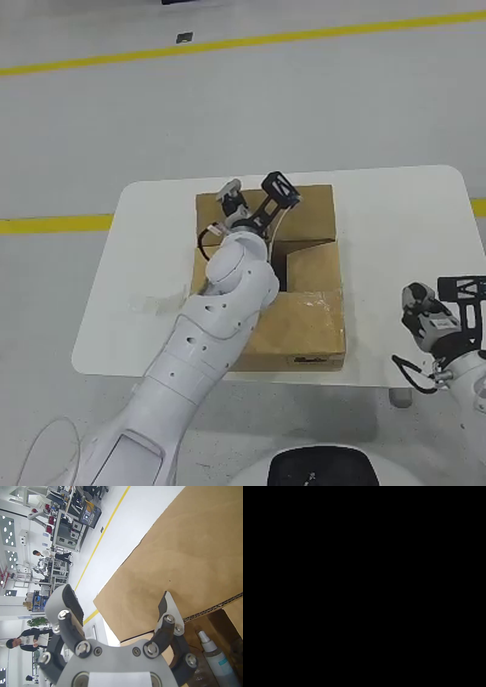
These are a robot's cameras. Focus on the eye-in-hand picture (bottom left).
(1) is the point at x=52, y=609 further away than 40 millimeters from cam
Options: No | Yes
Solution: Yes
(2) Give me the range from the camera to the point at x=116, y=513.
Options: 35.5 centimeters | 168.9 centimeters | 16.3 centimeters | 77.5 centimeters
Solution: 168.9 centimeters
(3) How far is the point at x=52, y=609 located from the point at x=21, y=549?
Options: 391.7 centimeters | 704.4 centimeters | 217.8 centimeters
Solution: 704.4 centimeters
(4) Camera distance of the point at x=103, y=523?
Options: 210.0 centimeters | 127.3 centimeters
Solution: 210.0 centimeters
